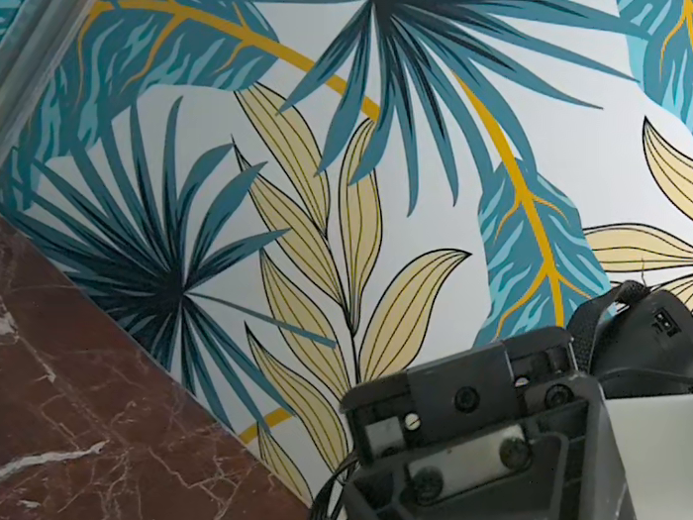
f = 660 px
The distance from the camera to the surface at 301,357 is 88.0 cm.
The distance from the camera to the surface at 558,314 is 72.9 cm.
The distance from the camera to the surface at 294,56 is 82.0 cm.
The distance from the camera to the surface at 173,182 is 91.3 cm.
